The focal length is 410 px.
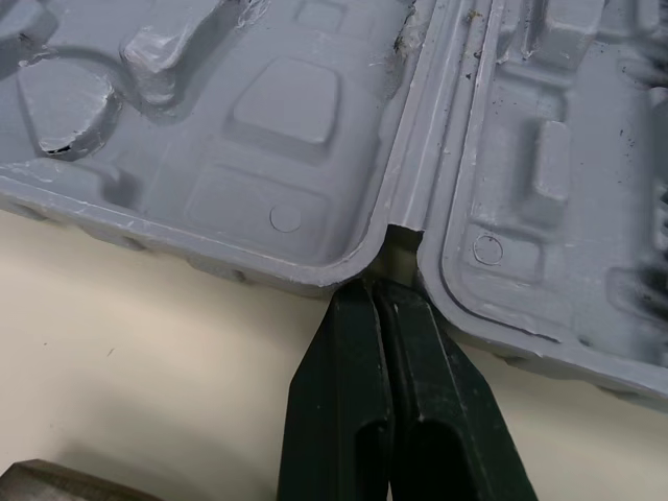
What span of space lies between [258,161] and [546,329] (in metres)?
0.077

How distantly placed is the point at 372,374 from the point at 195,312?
0.058 meters

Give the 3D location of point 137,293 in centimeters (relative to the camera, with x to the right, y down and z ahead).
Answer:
(-5.1, 1.0, 10.4)

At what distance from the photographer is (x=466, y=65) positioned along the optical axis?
0.100 meters

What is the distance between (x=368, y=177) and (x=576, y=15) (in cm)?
7.9

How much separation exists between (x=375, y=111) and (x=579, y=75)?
0.066m

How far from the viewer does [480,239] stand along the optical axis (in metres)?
0.100

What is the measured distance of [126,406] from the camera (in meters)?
0.094

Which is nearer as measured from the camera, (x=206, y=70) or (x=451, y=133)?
(x=451, y=133)

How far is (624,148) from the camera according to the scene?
11.4cm

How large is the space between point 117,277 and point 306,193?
0.175ft

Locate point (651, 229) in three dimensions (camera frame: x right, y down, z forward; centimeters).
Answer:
(8.1, -0.7, 10.4)

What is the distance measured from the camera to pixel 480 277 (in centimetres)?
9.5

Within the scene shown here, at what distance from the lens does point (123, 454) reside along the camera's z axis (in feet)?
0.294

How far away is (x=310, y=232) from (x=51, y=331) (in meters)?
0.069

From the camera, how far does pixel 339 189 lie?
10.5 cm

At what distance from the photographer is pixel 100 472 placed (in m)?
0.087

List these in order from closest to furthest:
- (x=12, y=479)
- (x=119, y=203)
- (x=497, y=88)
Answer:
(x=12, y=479) → (x=119, y=203) → (x=497, y=88)

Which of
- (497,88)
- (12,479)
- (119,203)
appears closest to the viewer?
(12,479)

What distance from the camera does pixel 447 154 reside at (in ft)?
0.292

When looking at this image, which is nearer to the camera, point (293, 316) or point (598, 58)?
point (293, 316)

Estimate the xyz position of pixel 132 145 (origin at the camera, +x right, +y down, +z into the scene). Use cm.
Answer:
(-5.2, -2.8, 10.3)

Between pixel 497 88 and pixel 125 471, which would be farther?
pixel 497 88
